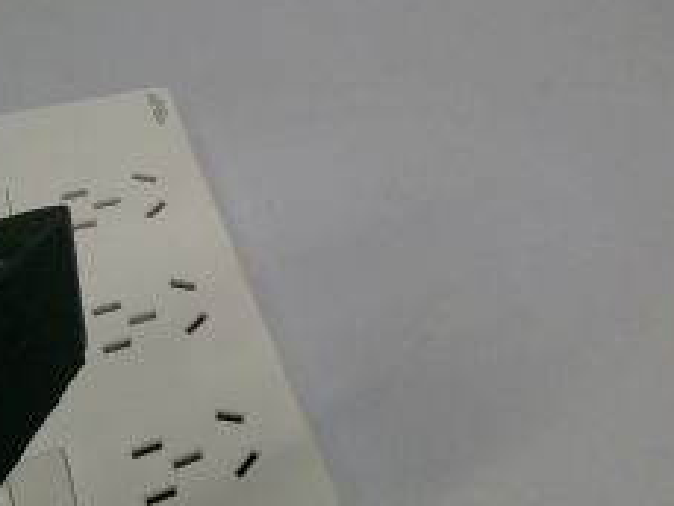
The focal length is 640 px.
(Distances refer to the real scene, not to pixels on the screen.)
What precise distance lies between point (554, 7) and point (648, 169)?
11.8 cm

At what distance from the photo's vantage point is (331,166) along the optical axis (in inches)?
10.42

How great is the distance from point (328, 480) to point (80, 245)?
0.103 metres

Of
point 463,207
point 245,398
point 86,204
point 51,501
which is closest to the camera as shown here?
point 51,501

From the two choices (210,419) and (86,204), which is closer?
(210,419)

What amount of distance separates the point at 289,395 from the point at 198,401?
0.084 ft

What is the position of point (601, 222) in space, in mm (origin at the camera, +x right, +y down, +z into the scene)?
(115, -14, 275)

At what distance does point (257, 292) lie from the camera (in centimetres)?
22.9

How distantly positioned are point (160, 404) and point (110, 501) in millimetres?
27

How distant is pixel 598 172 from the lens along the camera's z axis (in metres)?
0.291

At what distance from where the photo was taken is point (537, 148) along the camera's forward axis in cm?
29.2

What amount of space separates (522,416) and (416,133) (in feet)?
0.422

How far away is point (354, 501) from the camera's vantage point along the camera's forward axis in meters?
0.198

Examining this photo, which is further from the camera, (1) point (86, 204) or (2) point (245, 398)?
(1) point (86, 204)

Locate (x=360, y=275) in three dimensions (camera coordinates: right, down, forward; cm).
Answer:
(0.9, 0.8, 24.0)

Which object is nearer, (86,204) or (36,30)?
(86,204)

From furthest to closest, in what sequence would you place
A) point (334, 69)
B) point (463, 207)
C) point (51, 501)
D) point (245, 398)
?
point (334, 69)
point (463, 207)
point (245, 398)
point (51, 501)

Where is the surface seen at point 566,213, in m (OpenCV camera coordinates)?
(0.099, -0.017, 0.274)

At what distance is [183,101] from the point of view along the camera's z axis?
270 mm

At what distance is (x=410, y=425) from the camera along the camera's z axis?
21.4cm

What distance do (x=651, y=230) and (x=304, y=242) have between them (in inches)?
6.08

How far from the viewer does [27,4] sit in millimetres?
285

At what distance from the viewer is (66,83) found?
0.265 metres
